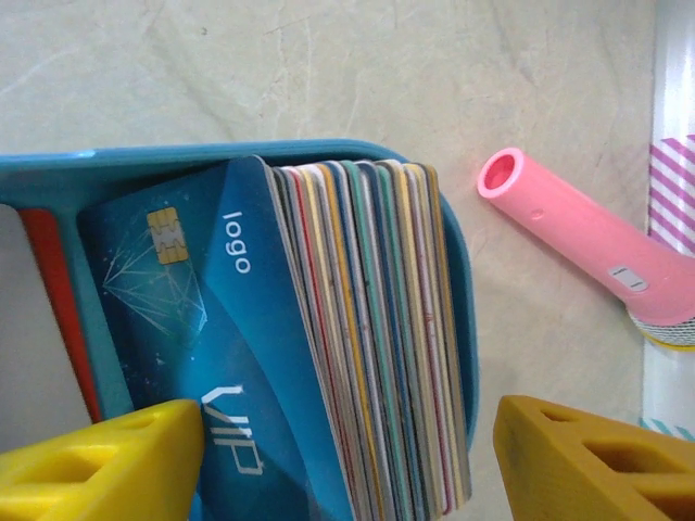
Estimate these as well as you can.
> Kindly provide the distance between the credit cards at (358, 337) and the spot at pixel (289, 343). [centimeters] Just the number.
1.5
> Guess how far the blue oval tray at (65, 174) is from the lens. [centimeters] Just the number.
7.5
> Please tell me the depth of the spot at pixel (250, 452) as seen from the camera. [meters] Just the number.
0.087
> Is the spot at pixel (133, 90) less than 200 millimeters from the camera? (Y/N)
Y.
